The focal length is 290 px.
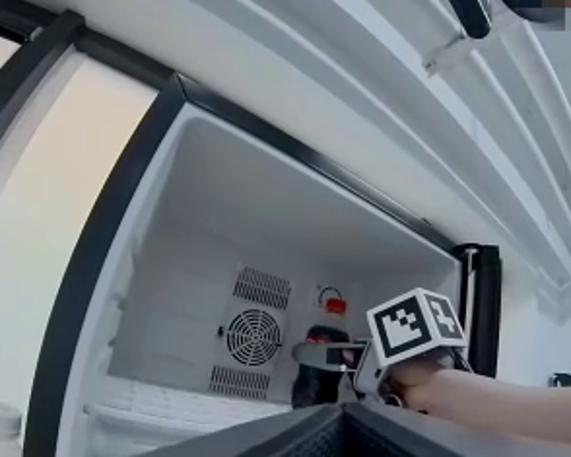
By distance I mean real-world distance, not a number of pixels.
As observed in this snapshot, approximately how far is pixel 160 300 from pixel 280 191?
21.3 centimetres

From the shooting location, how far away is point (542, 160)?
101.0 cm

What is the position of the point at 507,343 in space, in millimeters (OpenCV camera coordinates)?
(1410, 730, 1462)

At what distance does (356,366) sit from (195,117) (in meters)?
0.29

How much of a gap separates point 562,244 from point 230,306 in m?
2.31

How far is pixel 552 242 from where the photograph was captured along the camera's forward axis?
1.49m

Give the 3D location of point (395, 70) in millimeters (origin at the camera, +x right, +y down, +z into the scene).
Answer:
(385, -588, 965)

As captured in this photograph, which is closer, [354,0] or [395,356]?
[395,356]

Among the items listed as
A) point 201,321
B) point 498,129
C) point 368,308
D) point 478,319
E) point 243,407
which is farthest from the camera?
point 498,129

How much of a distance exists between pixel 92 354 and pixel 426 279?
1.264 feet

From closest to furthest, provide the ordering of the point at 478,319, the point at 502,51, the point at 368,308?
1. the point at 478,319
2. the point at 368,308
3. the point at 502,51

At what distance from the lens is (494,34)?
651 mm

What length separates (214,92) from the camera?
0.782ft

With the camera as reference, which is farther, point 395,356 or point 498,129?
point 498,129

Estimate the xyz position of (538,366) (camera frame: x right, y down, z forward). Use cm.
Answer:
(172.2, 94.4, 143.0)

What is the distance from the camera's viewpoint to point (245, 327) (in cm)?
40.4

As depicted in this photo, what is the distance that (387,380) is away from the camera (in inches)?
10.76

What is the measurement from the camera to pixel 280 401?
399 mm

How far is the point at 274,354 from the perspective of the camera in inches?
16.20

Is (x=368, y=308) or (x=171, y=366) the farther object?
(x=368, y=308)

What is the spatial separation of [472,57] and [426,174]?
18.24 inches

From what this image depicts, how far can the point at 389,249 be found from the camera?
13.89 inches

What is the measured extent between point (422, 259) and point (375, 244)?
72 mm
